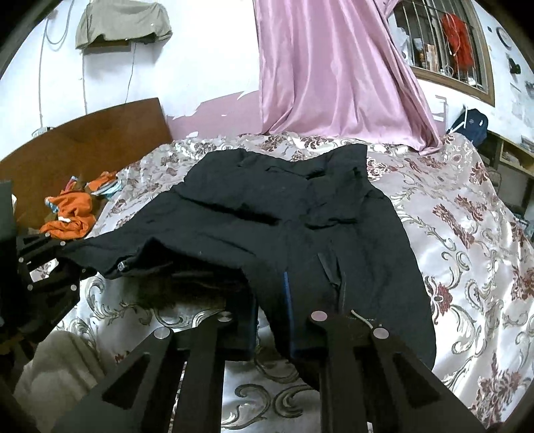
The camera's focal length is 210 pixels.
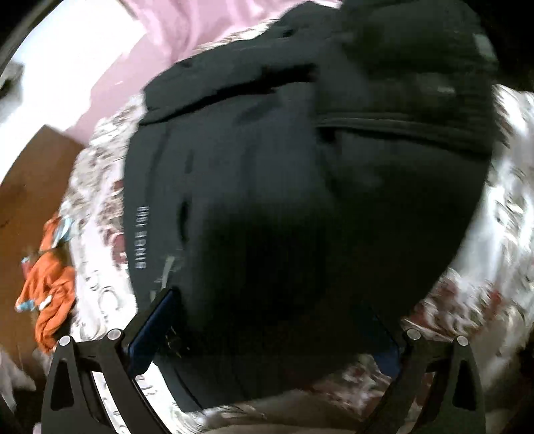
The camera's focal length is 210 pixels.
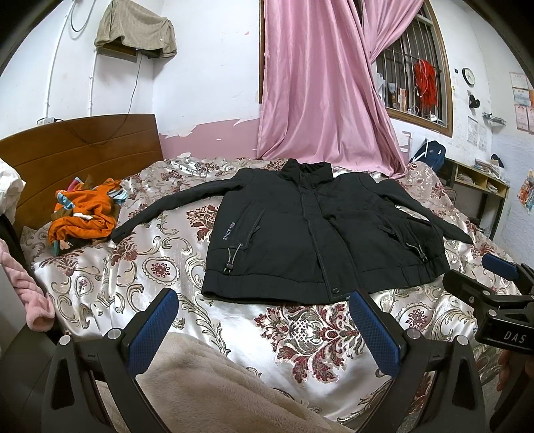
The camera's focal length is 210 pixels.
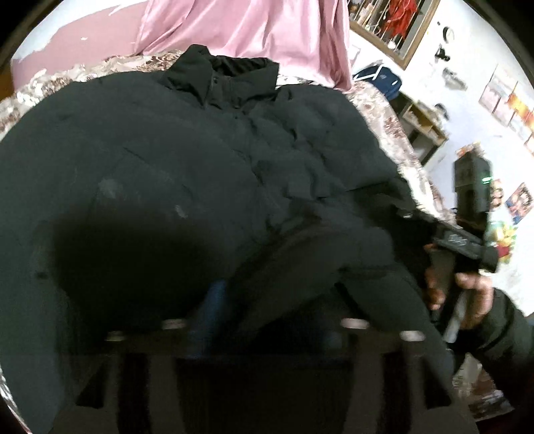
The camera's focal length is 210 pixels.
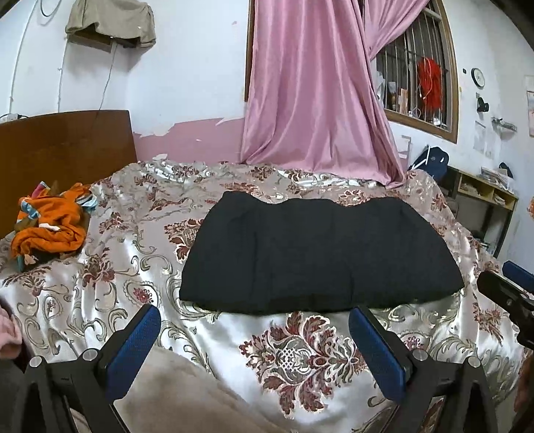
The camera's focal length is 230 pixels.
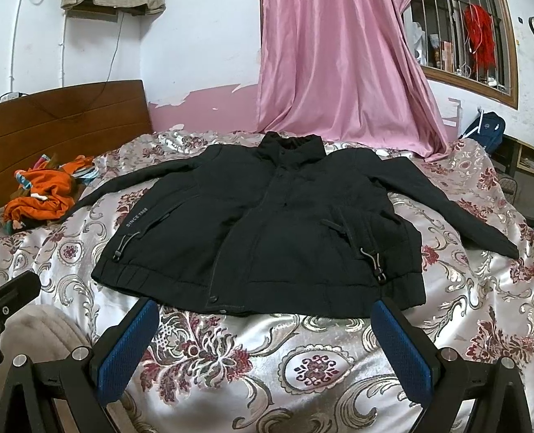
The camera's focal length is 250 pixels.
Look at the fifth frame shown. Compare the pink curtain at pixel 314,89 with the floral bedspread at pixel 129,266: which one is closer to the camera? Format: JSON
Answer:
{"estimate": "floral bedspread"}
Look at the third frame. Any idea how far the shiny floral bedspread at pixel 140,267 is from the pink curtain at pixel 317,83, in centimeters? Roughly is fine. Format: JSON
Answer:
{"estimate_cm": 148}
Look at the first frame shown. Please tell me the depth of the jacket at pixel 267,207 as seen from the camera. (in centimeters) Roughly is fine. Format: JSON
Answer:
{"estimate_cm": 39}
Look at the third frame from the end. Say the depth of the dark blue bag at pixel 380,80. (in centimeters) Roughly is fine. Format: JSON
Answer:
{"estimate_cm": 86}
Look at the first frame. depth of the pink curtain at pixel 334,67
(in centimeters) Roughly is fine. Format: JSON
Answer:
{"estimate_cm": 89}
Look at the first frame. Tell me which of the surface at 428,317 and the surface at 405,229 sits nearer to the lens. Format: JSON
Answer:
{"estimate": "surface at 428,317"}
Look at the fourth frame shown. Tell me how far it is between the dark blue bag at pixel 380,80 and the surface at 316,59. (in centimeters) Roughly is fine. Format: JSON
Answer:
{"estimate_cm": 47}
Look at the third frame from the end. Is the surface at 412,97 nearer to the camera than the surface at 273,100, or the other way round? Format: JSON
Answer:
{"estimate": "surface at 273,100"}
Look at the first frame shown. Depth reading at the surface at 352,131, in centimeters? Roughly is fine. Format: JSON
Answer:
{"estimate_cm": 105}
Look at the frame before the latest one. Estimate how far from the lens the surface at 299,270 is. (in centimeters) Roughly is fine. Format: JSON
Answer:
{"estimate_cm": 32}
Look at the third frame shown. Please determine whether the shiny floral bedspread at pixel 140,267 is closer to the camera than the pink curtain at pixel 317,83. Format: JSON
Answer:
{"estimate": true}
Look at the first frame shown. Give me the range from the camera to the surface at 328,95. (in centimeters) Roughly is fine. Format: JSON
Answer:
{"estimate_cm": 102}
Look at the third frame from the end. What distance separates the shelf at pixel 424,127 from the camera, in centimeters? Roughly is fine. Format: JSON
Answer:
{"estimate_cm": 113}
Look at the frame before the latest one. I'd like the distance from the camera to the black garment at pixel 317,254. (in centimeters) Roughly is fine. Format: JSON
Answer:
{"estimate_cm": 34}
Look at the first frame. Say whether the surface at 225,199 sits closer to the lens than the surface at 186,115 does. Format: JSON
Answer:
{"estimate": true}
